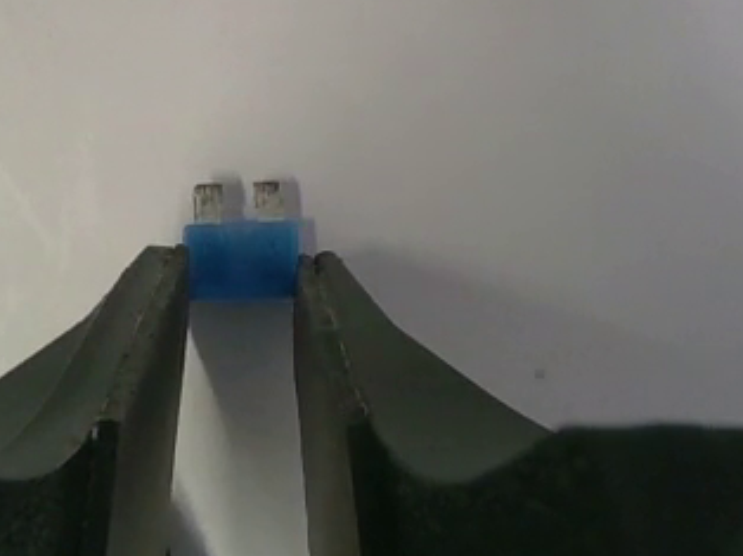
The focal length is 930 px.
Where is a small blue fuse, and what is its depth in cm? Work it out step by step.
Position in the image: (242, 259)
Opposite edges: (183, 240), (299, 240)
Size in the image = 299 − 183 = 116 px
True size ≈ 1.8 cm
Depth = focal length × true size / size in the image = 930 × 1.8 / 116 = 14.4 cm
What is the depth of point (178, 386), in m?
0.145
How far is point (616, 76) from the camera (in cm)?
15.1
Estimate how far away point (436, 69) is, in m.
0.153
